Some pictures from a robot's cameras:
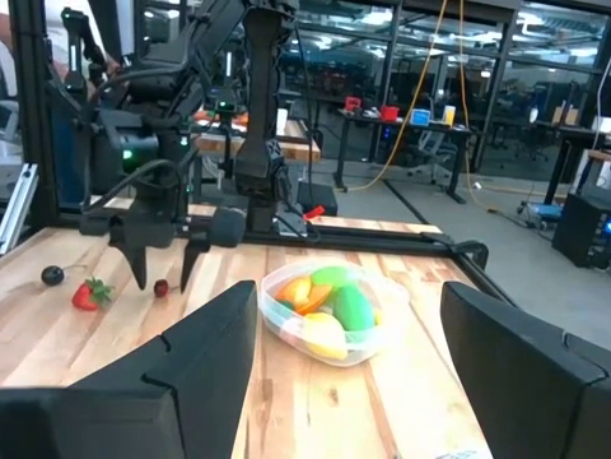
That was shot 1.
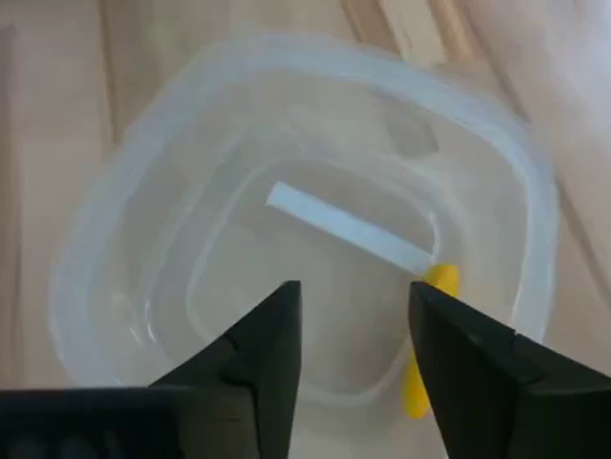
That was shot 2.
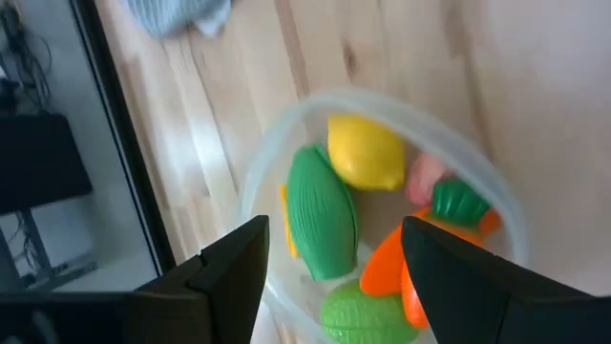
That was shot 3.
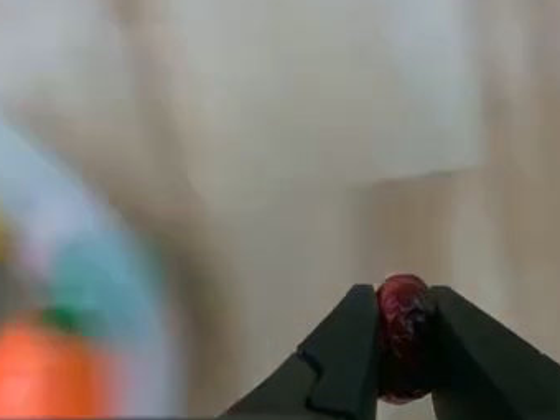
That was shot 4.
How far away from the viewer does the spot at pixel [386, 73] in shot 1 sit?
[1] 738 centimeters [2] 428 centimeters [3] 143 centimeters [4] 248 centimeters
2
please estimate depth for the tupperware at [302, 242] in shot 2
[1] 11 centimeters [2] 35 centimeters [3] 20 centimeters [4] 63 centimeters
3
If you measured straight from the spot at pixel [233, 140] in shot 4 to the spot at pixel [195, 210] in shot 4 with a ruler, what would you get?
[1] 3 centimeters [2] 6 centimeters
1
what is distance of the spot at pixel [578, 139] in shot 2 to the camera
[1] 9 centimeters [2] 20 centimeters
2
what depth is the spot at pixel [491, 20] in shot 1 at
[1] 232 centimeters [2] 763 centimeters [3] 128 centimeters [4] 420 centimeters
4
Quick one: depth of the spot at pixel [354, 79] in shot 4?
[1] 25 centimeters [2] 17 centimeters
2
